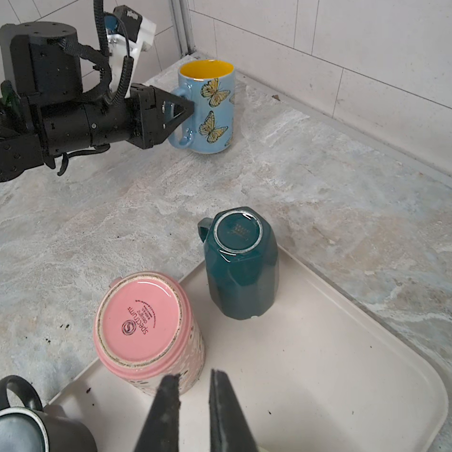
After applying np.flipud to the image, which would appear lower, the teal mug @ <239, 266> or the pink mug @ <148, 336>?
the teal mug
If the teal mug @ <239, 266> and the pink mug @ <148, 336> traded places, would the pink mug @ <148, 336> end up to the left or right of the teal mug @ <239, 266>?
right
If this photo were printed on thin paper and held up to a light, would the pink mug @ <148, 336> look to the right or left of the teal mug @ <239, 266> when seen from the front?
left
